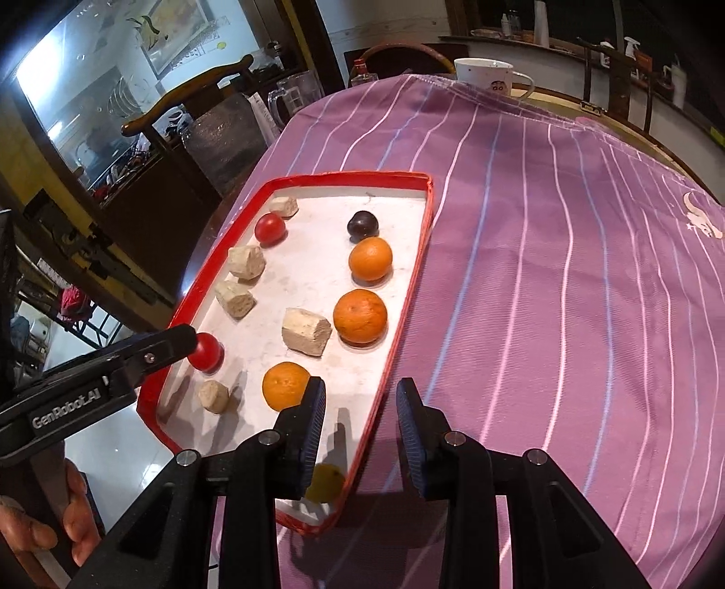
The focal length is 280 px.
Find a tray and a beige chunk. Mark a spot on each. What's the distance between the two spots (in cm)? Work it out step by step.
Tray: at (306, 272), depth ≈ 24.2 cm
Beige chunk: at (306, 330), depth ≈ 18.0 cm
Offset in the image plane ≈ 4.8 cm
Depth offset = 24.2 − 18.0 = 6.2 cm
Distance = √(offset in the image plane² + depth offset²) = √(4.8² + 6.2²) = 7.8 cm
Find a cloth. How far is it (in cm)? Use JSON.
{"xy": [567, 313], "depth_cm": 16.5}
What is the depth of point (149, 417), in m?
0.18
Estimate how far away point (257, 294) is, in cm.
24.5
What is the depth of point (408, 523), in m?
0.13
